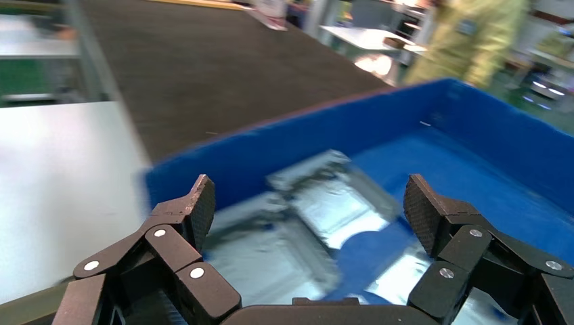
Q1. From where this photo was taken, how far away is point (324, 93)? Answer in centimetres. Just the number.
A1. 68.3

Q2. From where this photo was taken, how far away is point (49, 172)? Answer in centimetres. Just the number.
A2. 63.0

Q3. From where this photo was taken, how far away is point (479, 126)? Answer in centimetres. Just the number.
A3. 46.4

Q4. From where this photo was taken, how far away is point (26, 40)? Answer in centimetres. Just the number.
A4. 110.7

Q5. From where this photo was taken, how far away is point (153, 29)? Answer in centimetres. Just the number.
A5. 76.3

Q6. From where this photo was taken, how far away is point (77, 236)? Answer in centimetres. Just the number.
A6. 53.3

